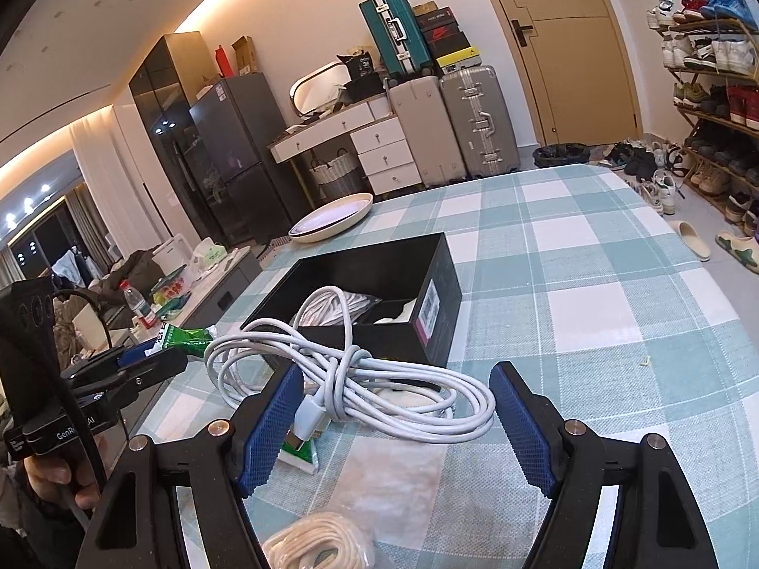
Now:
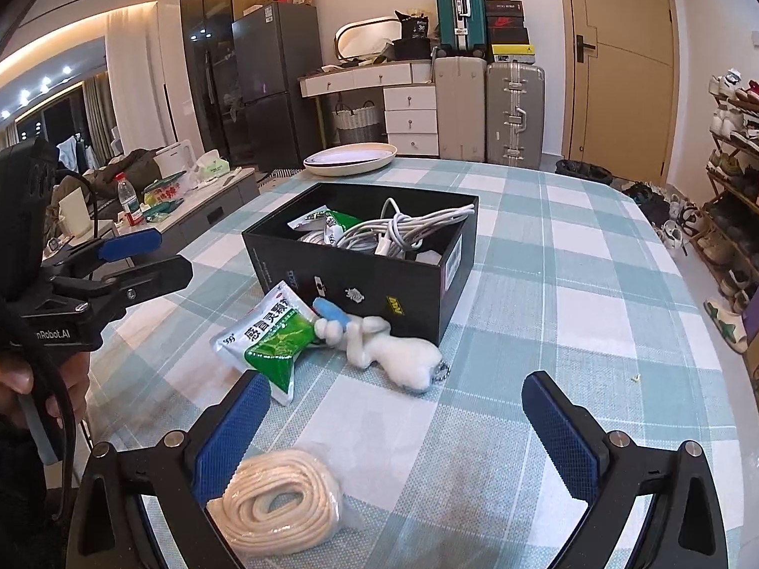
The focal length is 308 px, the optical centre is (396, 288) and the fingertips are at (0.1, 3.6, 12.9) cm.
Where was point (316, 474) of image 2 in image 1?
[345, 530]
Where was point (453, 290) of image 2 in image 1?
[440, 332]
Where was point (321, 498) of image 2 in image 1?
[352, 549]
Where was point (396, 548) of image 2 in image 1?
out of view
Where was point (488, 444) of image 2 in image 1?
[502, 471]
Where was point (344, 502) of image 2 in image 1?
[376, 549]
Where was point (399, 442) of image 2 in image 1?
[417, 487]
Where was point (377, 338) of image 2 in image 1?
[380, 397]
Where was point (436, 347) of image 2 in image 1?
[436, 392]
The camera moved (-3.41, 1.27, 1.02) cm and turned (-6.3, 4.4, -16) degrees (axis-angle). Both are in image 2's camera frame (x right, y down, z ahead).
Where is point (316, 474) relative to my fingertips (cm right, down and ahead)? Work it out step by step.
Match in image 1: (345, 530)
Lens distortion: too large to triangulate
Estimated depth ≈ 13.4 cm
Right of the camera ≈ -4.1 cm
Down from the camera ≈ 9.6 cm
From the fingertips = (right, down, depth) - fingertips = (-4.1, 9.6, 13.4) - (0.1, 3.6, 12.9) = (-4.2, 6.0, 0.5) cm
Between the fingers? no
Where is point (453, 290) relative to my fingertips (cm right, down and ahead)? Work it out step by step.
Match in image 1: (440, 332)
Lens distortion: small
Without the rotation = (440, 332) rotated by (6.3, -4.4, 16) degrees = (407, 305)
Disparity in x = 407 - 453 = -46 px
Pixels from centre = 407 - 396 = 11 px
Depth = (focal length × move right - pixels from centre × move ahead) / disparity = (308 × (-3.41) - 11 × 1.02) / (-46) = (-1050.28 - 11.22) / (-46) = -1061.5 / (-46) = 23.1 cm
Right of the camera = (x - centre x) × depth / focal length = (453 - 396) × 23.1 / 308 = 4.3 cm
Down from the camera = (y - centre y) × depth / focal length = (290 - 288) × 23.1 / 308 = 0.2 cm
From the fingertips = (right, down, depth) - fingertips = (4.3, 0.2, 23.1) - (0.1, 3.6, 12.9) = (4.2, -3.4, 10.2) cm
Between the fingers? no
